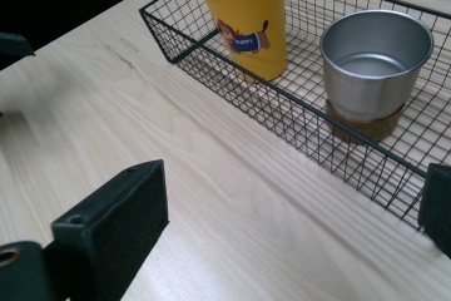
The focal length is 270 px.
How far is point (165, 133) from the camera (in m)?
0.301
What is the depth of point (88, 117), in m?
0.340
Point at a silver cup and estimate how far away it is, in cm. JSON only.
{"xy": [377, 42], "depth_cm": 23.4}
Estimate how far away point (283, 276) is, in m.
0.202
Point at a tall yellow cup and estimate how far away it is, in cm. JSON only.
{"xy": [249, 20], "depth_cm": 24.4}
